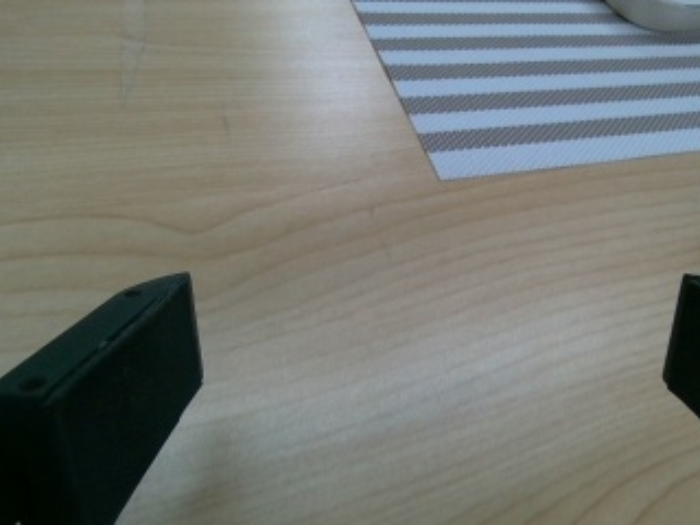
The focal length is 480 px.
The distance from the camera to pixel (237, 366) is one hundred twenty-seven millimetres.
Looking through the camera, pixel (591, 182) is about one hundred eighty-one millimetres away.
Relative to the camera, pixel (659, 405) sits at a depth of one hundred twenty-nine millimetres.
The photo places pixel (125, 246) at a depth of one hundred forty-five millimetres.
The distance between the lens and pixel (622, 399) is one hundred thirty millimetres.
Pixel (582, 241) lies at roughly one hundred sixty-two millimetres from the camera.
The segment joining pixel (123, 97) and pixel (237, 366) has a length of one hundred seventeen millimetres.
